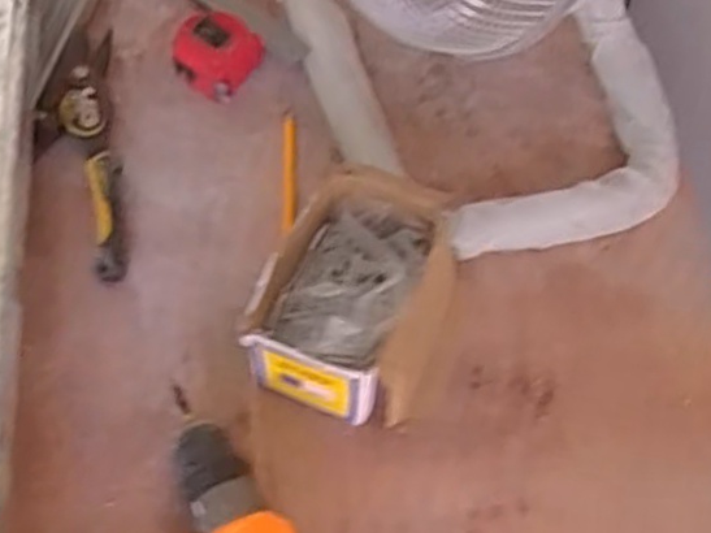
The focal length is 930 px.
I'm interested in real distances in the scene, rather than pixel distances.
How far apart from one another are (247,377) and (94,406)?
106mm

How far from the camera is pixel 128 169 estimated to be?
2.419 feet

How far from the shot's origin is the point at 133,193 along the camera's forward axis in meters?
0.725

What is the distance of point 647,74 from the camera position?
735 mm

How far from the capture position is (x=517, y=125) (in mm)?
738

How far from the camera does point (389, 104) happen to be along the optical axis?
75.3 centimetres

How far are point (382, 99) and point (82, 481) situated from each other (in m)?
0.374

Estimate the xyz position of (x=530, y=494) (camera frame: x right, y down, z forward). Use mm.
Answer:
(114, 149, 602)

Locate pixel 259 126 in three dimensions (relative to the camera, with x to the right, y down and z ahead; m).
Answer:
(-0.077, -0.112, 0.744)

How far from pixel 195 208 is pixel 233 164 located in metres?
0.047

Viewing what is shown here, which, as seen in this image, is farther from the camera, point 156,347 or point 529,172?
point 529,172

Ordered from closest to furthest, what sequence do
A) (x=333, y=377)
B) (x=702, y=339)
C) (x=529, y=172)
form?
1. (x=333, y=377)
2. (x=702, y=339)
3. (x=529, y=172)

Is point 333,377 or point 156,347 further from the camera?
point 156,347

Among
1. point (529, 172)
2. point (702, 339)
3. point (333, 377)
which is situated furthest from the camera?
point (529, 172)

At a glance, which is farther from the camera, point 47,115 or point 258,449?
point 47,115

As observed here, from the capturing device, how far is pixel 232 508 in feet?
1.828

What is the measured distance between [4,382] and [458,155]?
37.7 centimetres

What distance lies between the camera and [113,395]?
2.095ft

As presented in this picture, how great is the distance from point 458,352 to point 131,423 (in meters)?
0.228

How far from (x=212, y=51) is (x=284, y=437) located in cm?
31.1

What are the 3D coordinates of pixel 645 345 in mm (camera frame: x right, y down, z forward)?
(206, 56, 655)

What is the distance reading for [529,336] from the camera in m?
0.656

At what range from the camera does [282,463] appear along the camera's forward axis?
0.618m
